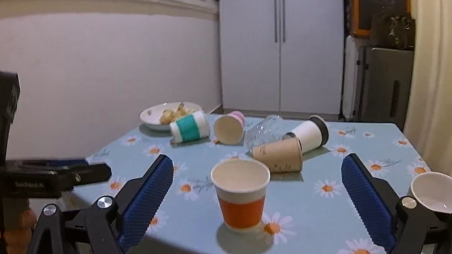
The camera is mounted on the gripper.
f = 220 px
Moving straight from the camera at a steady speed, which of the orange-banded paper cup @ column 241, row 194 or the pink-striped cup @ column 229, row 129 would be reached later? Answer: the pink-striped cup
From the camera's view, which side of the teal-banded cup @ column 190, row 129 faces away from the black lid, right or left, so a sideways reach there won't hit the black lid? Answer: left
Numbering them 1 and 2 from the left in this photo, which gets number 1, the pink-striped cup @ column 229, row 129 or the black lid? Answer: the pink-striped cup
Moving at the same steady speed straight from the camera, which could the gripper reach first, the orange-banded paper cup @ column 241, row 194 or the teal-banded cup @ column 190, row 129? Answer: the orange-banded paper cup
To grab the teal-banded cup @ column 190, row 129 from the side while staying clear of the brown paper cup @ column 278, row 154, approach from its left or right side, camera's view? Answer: left
